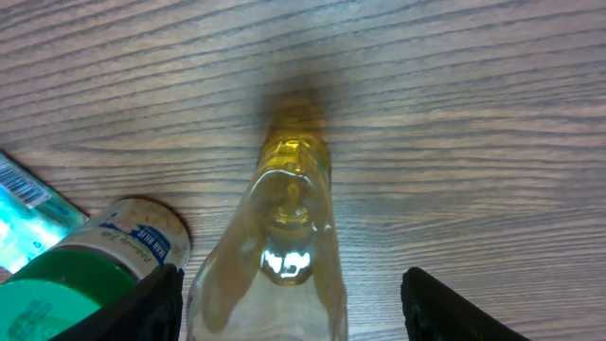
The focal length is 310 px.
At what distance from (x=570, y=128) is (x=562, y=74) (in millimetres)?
33

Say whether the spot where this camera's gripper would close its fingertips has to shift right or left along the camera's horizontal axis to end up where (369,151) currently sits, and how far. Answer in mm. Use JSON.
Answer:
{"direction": "right", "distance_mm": 43}

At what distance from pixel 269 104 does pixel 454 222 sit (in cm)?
14.3

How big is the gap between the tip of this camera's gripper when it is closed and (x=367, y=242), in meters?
0.13

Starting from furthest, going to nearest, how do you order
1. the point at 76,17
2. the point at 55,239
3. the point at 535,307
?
1. the point at 535,307
2. the point at 55,239
3. the point at 76,17

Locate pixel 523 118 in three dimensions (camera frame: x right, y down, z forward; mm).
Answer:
(132, -30, 180)

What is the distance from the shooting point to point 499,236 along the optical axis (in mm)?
206

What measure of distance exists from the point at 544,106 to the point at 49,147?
1.008ft

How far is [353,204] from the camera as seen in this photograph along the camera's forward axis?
7.98 inches

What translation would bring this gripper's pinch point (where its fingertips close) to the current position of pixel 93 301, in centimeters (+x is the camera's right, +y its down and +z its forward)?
(-9.0, 2.3, 3.7)

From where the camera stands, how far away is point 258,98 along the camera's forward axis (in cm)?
18.2

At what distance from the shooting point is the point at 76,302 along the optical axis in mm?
132

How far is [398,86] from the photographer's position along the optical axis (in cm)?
17.7

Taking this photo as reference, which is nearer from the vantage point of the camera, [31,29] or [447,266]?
[31,29]

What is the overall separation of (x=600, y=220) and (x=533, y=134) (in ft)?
0.26

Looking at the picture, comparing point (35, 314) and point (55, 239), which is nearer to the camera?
point (35, 314)

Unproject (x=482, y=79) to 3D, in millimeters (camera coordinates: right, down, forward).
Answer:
(104, -51, 173)

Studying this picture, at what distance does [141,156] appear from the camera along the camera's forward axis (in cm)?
19.8

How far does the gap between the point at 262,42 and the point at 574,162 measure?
20.2 centimetres

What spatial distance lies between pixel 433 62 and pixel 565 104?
8.2 cm

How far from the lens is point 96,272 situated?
0.14 meters

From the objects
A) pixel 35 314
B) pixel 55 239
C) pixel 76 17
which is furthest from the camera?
pixel 55 239

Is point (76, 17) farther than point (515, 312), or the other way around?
point (515, 312)

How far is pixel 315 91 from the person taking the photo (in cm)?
18.0

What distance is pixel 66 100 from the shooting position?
18.7 cm

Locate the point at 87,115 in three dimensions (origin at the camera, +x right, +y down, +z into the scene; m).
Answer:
(-0.133, -0.034, 0.190)

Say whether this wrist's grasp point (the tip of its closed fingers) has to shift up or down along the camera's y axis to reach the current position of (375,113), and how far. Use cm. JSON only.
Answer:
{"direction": "up", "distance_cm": 6.8}
